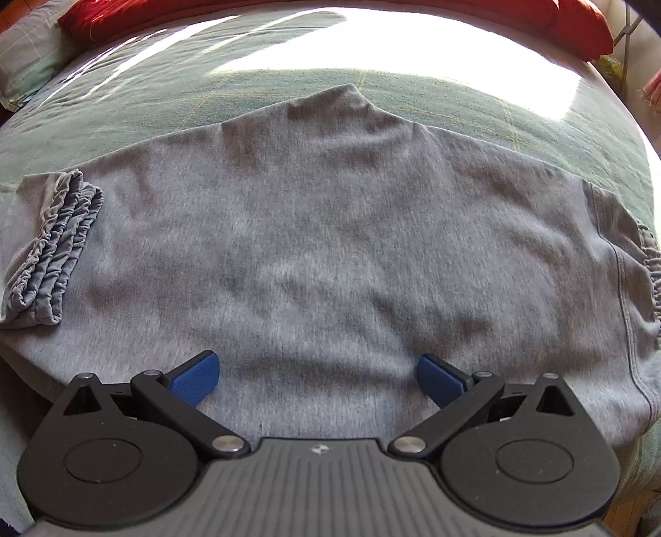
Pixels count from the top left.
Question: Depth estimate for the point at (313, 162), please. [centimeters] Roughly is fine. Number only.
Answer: 21

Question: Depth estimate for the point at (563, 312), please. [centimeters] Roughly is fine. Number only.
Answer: 14

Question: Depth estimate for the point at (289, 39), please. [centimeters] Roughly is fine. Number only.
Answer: 35

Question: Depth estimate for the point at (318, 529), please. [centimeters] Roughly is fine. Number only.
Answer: 4

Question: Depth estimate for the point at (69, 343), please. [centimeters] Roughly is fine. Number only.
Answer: 17

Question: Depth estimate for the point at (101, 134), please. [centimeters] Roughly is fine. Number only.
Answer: 28

